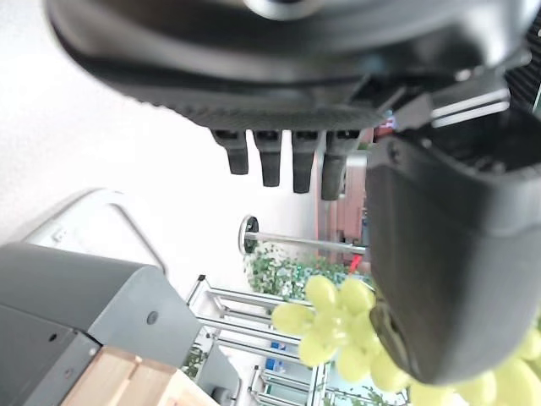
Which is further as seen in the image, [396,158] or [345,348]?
[345,348]

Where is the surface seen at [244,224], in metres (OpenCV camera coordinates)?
(-0.244, 0.077, 1.600)

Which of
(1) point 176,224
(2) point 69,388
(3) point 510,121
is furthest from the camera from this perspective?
(1) point 176,224

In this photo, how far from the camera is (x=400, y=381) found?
118 mm

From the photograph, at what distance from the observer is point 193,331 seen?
0.583 metres

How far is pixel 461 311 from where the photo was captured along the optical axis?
7.0cm

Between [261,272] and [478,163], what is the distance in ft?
5.935

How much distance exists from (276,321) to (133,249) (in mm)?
862

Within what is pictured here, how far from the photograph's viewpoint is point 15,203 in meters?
0.569

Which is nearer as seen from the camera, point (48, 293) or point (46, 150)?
point (48, 293)

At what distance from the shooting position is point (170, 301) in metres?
0.504

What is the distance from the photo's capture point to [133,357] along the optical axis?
0.360 m

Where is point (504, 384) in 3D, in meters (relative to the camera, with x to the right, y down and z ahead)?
(0.095, 0.074, 0.110)

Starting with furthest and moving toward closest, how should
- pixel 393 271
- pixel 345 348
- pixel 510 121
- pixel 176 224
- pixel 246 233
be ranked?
pixel 246 233, pixel 176 224, pixel 345 348, pixel 393 271, pixel 510 121

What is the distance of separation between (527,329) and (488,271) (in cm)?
3.3

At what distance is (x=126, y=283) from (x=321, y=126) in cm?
45.5

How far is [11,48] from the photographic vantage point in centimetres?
52.5

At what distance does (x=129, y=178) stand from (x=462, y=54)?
37.58 inches

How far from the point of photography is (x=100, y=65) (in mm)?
51

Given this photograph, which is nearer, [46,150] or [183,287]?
[46,150]

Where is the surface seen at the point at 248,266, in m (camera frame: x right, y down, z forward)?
(-0.231, 0.357, 1.705)

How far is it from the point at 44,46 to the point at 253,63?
842 mm

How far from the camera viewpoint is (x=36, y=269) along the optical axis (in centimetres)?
46.1
